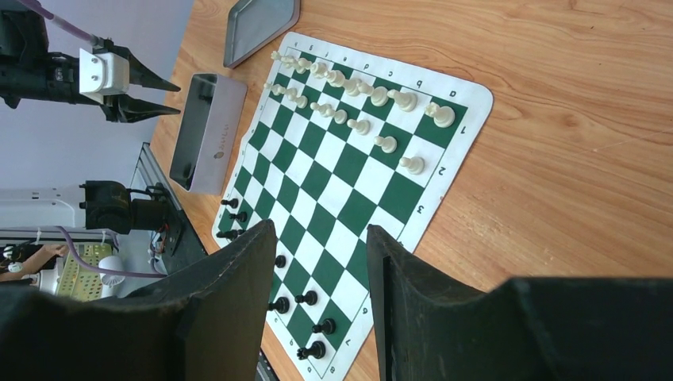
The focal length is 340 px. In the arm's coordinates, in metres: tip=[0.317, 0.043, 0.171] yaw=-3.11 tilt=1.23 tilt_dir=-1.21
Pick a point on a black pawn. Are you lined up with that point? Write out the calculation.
Black pawn: pixel (309, 298)
Spot straight below the gripper: (464, 244)
Offset right in the picture ≈ -0.174 m
Offset up in the picture ≈ -0.050 m
Picture right, in the arm's axes = (cos(yaw), sin(yaw)) = (cos(-3.11), sin(-3.11)) = (-1.000, -0.032)
Picture up, in the arm's axes = (-sin(yaw), cos(yaw)) = (0.032, -1.000)
Move = offset right * picture right + offset up * picture up = -0.174 * (-1.000, -0.032) + (-0.050) * (0.032, -1.000) = (0.172, 0.056) m
Goal = tip + move = (0.317, 0.043) + (0.172, 0.056) = (0.489, 0.099) m
Distance to move = sqrt(0.172^2 + 0.056^2) = 0.181 m
Lined up (within 0.02 m)? 0.181 >= 0.02, so no
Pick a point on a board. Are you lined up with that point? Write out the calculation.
Board: pixel (316, 180)
Spot straight below the gripper: (464, 244)
Offset right in the picture ≈ -0.167 m
Offset up in the picture ≈ 0.080 m
Picture right, in the arm's axes = (cos(yaw), sin(yaw)) = (cos(-3.11), sin(-3.11)) = (-1.000, -0.032)
Picture up, in the arm's axes = (-sin(yaw), cos(yaw)) = (0.032, -1.000)
Move = offset right * picture right + offset up * picture up = -0.167 * (-1.000, -0.032) + 0.080 * (0.032, -1.000) = (0.170, -0.075) m
Goal = tip + move = (0.317, 0.043) + (0.170, -0.075) = (0.487, -0.032) m
Distance to move = sqrt(0.170^2 + (-0.075)^2) = 0.186 m
Lined up (within 0.02 m)? 0.186 >= 0.02, so no
